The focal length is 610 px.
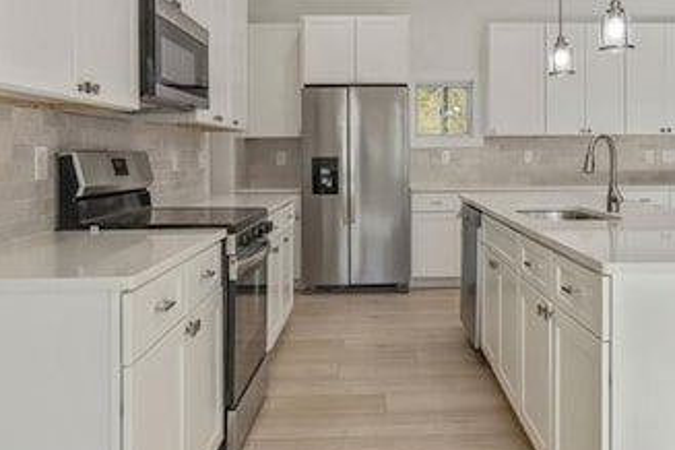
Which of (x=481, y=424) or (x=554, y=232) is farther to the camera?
(x=481, y=424)

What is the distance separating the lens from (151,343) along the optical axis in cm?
166

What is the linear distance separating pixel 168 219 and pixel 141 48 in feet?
2.42

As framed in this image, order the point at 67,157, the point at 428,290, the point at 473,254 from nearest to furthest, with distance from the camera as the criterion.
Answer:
1. the point at 67,157
2. the point at 473,254
3. the point at 428,290

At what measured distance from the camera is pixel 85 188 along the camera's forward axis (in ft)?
8.30

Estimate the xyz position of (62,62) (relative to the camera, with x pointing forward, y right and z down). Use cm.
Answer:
(176, -76, -46)

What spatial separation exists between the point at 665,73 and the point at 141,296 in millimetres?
5203

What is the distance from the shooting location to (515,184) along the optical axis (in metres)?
5.60

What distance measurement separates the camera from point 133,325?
1.52 m

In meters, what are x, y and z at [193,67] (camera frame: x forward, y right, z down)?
(2.82, -0.65, -0.73)

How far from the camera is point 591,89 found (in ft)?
17.2

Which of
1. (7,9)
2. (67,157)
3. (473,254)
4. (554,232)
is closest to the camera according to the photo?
(7,9)

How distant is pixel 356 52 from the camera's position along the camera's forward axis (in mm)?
5049

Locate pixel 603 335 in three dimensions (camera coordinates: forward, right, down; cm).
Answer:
(156, 69, 28)

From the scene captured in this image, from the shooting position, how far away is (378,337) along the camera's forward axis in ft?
13.1

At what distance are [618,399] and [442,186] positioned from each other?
4.04 metres

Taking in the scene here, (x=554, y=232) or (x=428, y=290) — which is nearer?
(x=554, y=232)

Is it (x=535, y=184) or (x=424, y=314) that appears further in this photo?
(x=535, y=184)

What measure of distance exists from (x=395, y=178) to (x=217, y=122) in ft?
6.01

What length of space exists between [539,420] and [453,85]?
13.3ft

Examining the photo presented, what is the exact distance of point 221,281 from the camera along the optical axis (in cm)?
236

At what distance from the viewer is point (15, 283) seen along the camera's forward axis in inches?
58.1

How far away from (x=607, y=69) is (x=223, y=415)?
14.8 feet
